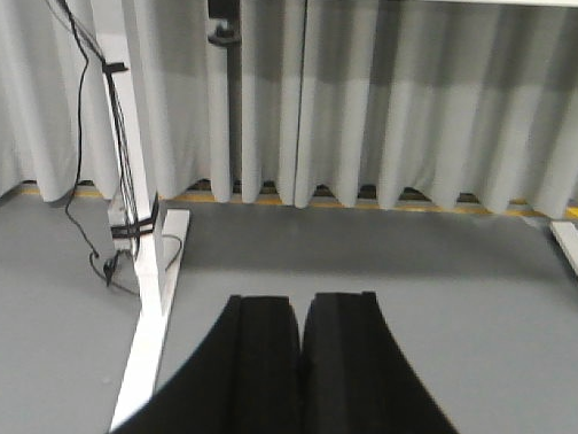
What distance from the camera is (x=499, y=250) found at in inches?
59.17

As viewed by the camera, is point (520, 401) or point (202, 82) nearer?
point (520, 401)

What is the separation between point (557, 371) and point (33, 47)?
136.8 centimetres

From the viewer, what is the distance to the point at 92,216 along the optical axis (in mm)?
1532

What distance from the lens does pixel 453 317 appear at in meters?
1.313

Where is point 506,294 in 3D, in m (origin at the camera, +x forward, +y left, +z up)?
(1.378, -0.528, -0.188)

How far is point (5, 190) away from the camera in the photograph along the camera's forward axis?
157.5 cm

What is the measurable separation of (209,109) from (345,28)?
386 millimetres

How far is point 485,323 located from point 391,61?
653 mm

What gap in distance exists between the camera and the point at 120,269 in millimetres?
1384

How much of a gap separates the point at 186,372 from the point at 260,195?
4.951 ft

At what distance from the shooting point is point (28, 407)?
3.597ft

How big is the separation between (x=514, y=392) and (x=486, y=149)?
64.7 centimetres

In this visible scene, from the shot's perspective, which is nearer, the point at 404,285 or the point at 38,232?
the point at 404,285

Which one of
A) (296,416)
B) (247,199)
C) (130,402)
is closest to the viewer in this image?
(296,416)

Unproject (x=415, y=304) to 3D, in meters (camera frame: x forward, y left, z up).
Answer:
(1.335, -0.298, -0.206)

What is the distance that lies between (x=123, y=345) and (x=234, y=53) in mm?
691

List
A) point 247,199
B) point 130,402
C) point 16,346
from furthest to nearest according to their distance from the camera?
1. point 247,199
2. point 16,346
3. point 130,402

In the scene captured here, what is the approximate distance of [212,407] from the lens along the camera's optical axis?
0.086 metres

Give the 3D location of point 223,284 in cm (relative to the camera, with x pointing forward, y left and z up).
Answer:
(136.3, 15.8, -16.0)

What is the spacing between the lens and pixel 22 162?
5.139ft

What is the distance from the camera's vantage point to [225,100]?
1.372 metres

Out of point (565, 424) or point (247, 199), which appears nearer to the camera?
point (565, 424)
